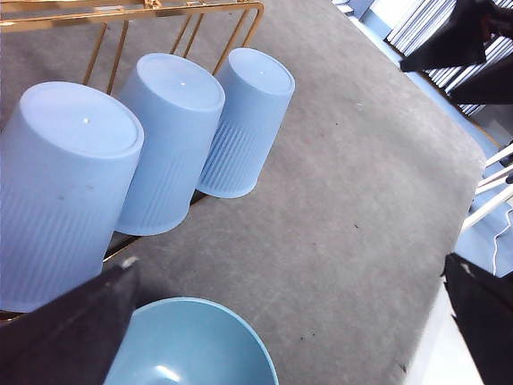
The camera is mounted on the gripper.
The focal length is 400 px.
Where do I need to move, side to side and up and down, to be pointing at the ribbed blue cup at pixel x=256, y=83, in centimetres?
=> About 2.7 centimeters to the left and 2.7 centimeters up.
Along the gripper's forward direction, how far do the fingertips have left to the ribbed blue cup at pixel x=256, y=83, in centimetres?
=> 19.7 centimeters from the fingertips.
